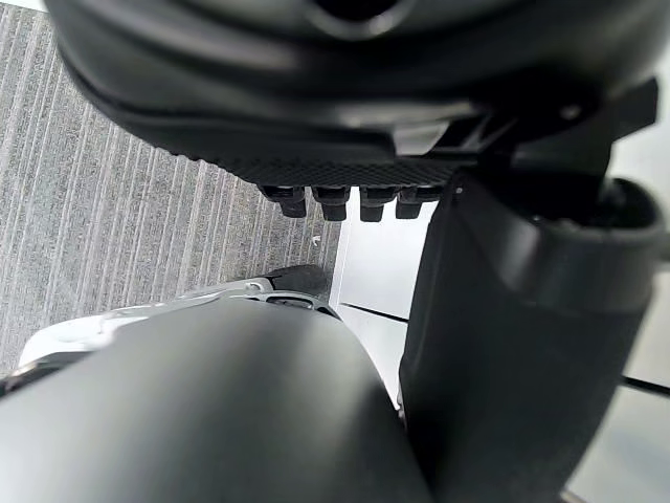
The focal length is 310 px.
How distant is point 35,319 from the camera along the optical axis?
52.3 cm

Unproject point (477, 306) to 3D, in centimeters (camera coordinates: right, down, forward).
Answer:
(3.0, 0.9, 7.1)

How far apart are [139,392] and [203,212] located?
594mm

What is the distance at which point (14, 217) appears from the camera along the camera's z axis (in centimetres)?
51.8

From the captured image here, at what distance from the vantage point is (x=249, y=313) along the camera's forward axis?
0.268 feet

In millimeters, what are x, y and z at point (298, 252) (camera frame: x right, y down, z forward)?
(-99, -32, 626)

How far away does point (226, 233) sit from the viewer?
1.954 feet

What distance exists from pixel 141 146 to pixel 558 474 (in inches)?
27.72

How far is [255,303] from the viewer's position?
0.10 meters

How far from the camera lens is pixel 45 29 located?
533mm

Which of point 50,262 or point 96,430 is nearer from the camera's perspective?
point 96,430

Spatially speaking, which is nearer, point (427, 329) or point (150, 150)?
point (427, 329)

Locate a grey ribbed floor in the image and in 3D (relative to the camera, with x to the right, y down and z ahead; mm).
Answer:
(126,210), at (-396, -103, 558)

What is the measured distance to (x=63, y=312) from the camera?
1.746 ft

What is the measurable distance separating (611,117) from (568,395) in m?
0.06

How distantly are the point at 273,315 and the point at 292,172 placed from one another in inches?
1.45

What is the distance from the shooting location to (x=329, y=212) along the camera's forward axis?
18.0cm

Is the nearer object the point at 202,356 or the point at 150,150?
the point at 202,356
